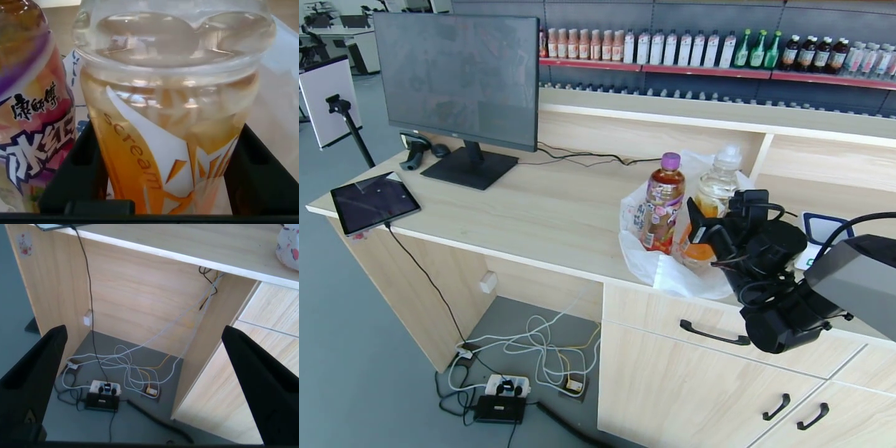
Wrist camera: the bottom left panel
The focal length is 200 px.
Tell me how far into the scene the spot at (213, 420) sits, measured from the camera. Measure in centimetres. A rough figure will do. I'd say 108 centimetres.
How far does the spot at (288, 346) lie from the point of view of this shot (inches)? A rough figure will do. Roughly 26 inches from the viewpoint.
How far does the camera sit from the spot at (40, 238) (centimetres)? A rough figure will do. Its depth is about 76 centimetres.
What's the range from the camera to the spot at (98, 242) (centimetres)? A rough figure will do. Close to 104 centimetres.
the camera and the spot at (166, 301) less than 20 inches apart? no
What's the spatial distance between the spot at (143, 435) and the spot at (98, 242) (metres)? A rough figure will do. 1.05 metres or so.
